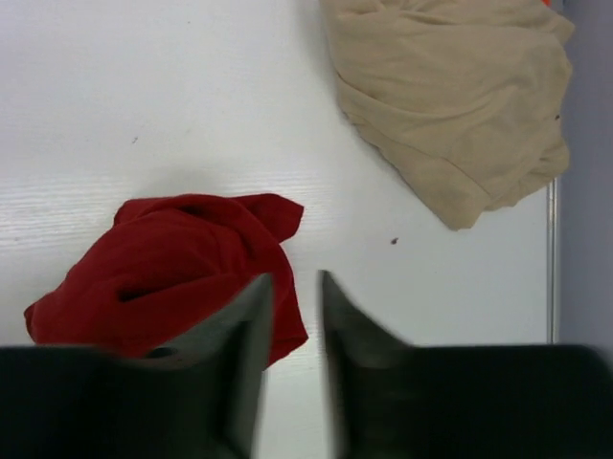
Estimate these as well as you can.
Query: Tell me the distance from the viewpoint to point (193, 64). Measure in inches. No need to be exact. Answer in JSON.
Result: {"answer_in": 13}
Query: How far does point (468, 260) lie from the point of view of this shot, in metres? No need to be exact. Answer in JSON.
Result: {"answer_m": 0.42}
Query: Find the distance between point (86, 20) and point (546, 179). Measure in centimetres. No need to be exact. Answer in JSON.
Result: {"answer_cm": 49}
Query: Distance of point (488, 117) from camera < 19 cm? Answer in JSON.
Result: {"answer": false}
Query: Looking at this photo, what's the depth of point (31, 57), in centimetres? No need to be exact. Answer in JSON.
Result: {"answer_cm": 30}
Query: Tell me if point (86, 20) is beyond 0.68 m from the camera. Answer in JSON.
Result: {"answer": false}
